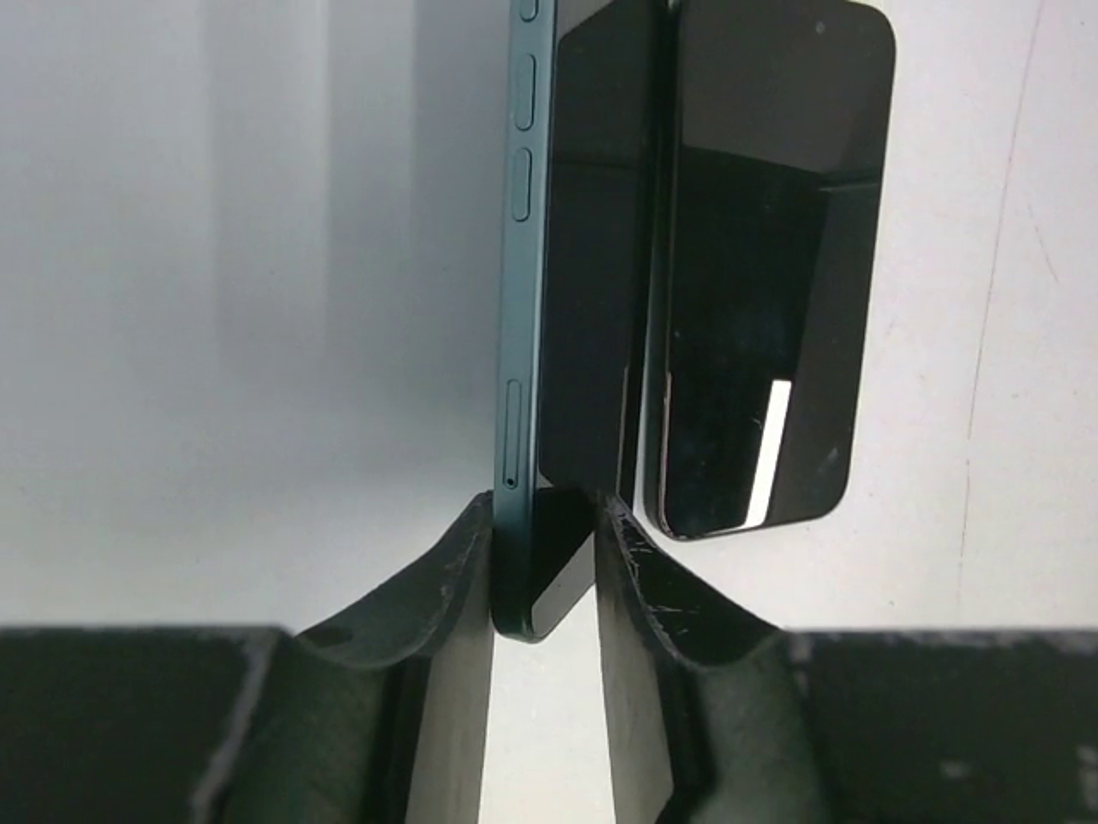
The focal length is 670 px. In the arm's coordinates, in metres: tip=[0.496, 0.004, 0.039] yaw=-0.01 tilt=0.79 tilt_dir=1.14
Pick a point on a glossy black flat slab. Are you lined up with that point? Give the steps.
Glossy black flat slab: at (766, 273)
Where the gripper would land if it went straight down: (546, 497)
Offset right in the picture ≈ 0.077 m
Offset up in the picture ≈ 0.051 m
Picture right, in the arm's axes = (cos(yaw), sin(yaw)) = (cos(-0.01), sin(-0.01)) = (1.000, -0.010)
Picture up, in the arm's axes = (-sin(yaw), cos(yaw)) = (0.010, 1.000)
Move = offset right · picture right + offset up · picture up = 0.077 · (1.000, -0.010) + 0.051 · (0.010, 1.000) = (0.078, 0.050) m
Goal = tip + move = (0.496, 0.004) + (0.078, 0.050) = (0.574, 0.054) m
Distance to move = √(0.078² + 0.050²) = 0.093 m
Lined up (within 0.02 m)? 0.093 ≥ 0.02, so no
